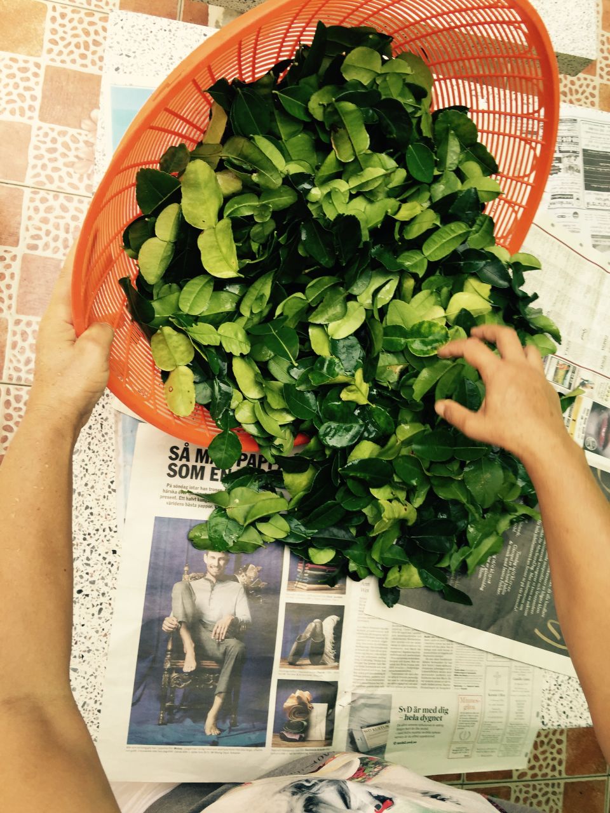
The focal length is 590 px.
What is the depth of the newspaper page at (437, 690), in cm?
73.8
